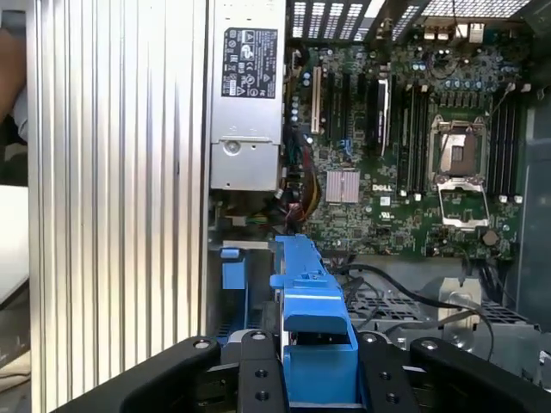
distance from camera to the point at [127, 249]? No need to be exact.

51 cm

Along the viewing direction, how far away is the point at [121, 240]? No need to be exact.

52 cm

Is the point at [448, 265] at less than 35 cm from the camera? Return a boolean.

False

Guess how far the point at [505, 27] is from the lens. No need to be exact.

44 cm

The point at [103, 209] — depth? No need to be exact.

51 cm

